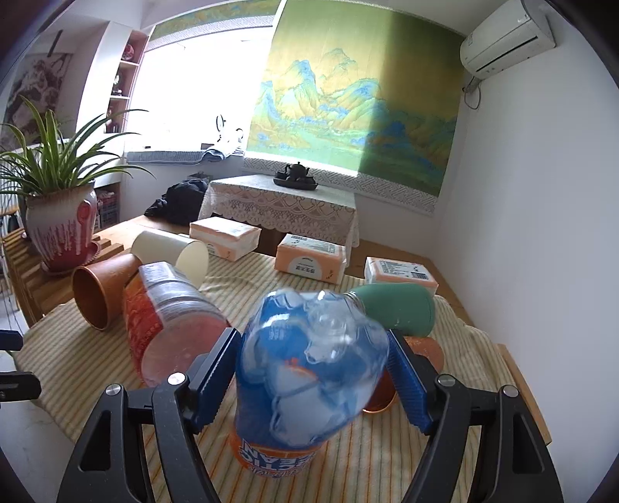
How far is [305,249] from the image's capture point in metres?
0.37

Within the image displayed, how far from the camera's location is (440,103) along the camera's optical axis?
1.19 metres

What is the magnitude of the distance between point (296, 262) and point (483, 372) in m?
0.32

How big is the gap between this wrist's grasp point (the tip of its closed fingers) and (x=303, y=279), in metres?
0.25

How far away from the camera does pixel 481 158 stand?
3.481 ft

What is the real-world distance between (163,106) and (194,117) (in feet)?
1.70

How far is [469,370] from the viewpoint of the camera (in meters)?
0.23

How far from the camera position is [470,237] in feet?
3.73

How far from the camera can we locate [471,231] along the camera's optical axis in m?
1.14

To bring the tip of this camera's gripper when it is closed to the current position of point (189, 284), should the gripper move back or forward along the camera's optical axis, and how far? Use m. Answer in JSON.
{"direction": "forward", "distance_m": 0.045}

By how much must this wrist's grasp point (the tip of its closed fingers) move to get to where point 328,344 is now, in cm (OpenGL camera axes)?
(0.5, 0.8, 4.3)

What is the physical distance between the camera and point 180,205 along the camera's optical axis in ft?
4.05

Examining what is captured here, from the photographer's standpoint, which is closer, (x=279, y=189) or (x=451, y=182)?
(x=279, y=189)

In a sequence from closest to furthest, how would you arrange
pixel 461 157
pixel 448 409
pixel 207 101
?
pixel 448 409
pixel 461 157
pixel 207 101

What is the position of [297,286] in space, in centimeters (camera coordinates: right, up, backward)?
(-2.0, -2.8, -35.7)

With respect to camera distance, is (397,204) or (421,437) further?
(397,204)

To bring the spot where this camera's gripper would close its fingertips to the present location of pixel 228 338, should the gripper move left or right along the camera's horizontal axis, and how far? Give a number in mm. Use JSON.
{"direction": "left", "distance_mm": 38}

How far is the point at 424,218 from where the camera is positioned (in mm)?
1584

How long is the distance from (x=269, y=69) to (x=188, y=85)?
1246 millimetres

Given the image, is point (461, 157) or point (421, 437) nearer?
point (421, 437)

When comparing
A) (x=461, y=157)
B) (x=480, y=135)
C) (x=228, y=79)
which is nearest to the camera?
(x=480, y=135)

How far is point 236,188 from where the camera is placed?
3.338 feet

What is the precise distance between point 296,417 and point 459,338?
0.32 meters

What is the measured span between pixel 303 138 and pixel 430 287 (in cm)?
149.9

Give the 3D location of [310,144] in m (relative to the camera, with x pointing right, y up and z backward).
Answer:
(-0.003, 0.863, -1.499)

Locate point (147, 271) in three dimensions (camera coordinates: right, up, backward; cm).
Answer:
(-14.2, -0.3, -17.2)

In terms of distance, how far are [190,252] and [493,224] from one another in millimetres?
1268
